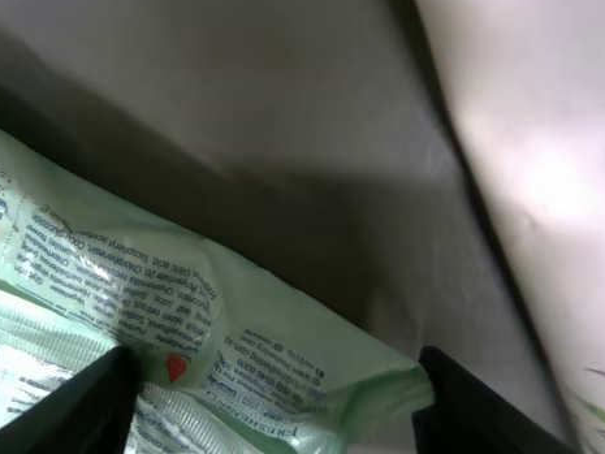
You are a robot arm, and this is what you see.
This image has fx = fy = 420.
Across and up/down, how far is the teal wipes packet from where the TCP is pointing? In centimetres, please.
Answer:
5 to the left, 3 up
